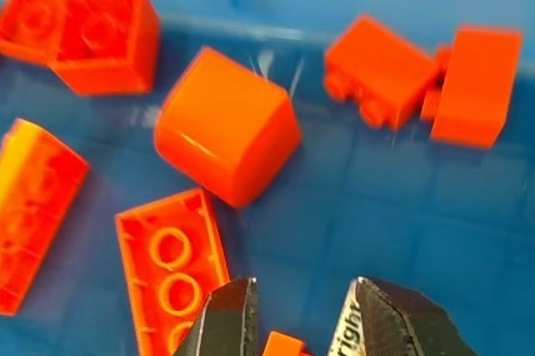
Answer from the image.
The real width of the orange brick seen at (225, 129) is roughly 4.2 centimetres.
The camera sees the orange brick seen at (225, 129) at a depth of 14.6 centimetres.
